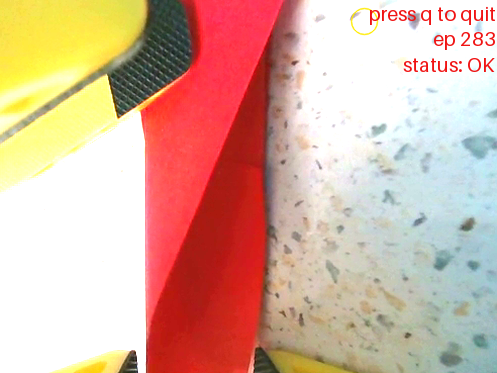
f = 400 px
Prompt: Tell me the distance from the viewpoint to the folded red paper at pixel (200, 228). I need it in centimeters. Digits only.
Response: 9.2

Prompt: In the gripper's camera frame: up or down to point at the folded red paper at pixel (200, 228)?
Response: up

